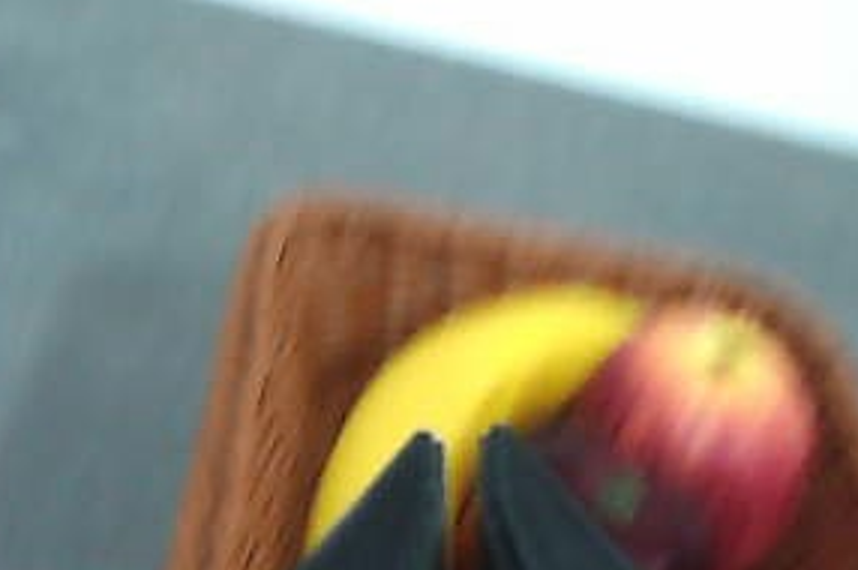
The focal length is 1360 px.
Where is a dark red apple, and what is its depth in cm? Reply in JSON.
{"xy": [685, 442], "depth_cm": 36.2}
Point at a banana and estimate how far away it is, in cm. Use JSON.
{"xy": [496, 364], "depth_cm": 39.8}
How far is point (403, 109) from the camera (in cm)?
68.7
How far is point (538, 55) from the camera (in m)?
0.763
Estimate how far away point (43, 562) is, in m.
0.359
